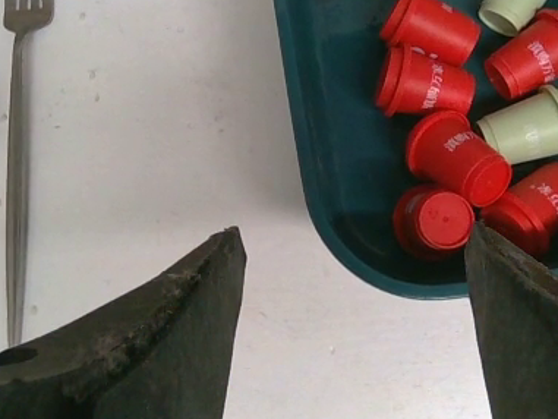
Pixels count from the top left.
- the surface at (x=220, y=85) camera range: 30.5 centimetres.
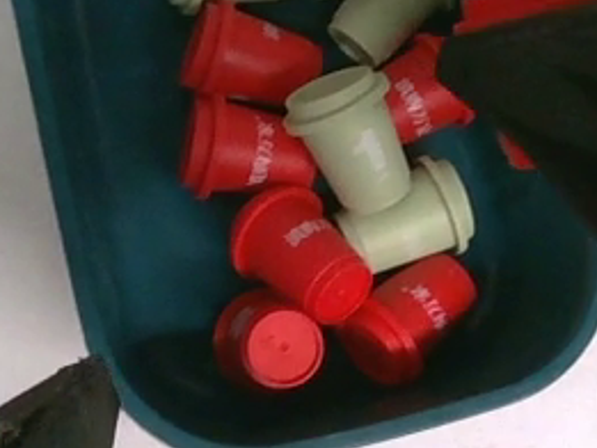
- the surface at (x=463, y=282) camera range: 30.7 centimetres.
